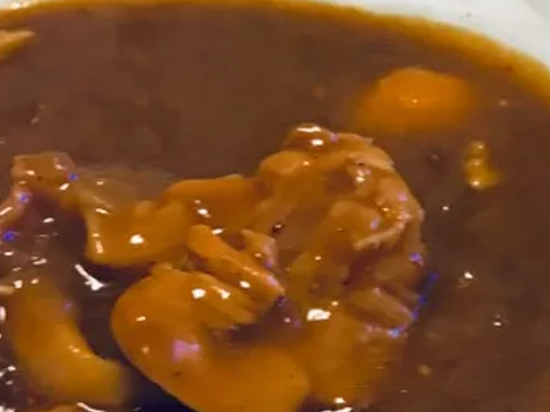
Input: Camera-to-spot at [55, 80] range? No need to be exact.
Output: 402 mm
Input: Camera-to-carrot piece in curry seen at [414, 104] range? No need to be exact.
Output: 400 mm
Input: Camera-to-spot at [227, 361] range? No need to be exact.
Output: 357 mm
